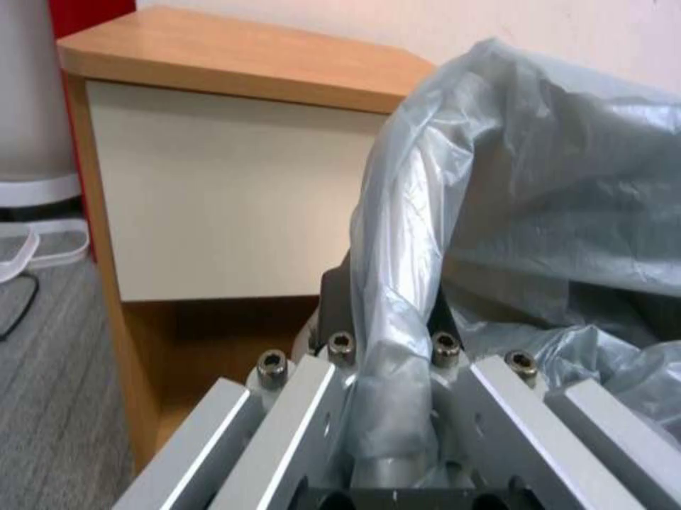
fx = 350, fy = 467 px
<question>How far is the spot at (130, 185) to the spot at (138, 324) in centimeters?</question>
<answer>14.7 cm</answer>
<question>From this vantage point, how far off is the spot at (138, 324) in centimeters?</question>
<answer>37.0 cm</answer>
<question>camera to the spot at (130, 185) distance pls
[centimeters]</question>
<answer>27.3 cm</answer>
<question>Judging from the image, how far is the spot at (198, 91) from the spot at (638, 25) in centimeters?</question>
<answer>94.8 cm</answer>
